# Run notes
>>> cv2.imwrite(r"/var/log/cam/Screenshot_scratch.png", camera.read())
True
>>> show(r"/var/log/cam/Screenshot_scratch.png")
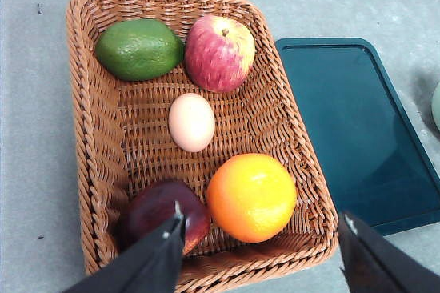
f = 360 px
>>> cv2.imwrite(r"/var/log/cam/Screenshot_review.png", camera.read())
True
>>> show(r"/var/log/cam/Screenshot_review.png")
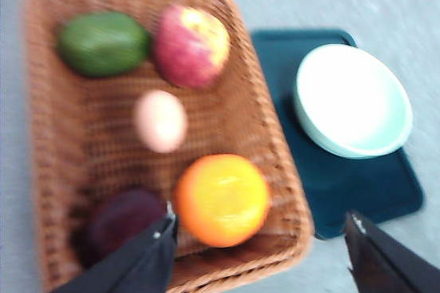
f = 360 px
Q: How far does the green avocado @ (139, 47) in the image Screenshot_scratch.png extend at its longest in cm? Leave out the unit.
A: 8.3
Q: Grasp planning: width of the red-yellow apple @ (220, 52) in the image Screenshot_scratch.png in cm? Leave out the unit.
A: 6.9
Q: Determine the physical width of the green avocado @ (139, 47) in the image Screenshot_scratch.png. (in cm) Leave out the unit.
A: 5.7
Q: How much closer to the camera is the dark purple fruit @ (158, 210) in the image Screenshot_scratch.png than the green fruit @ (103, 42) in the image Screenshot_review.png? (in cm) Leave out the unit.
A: 5.4
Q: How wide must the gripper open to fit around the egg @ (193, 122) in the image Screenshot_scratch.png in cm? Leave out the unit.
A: 4.3
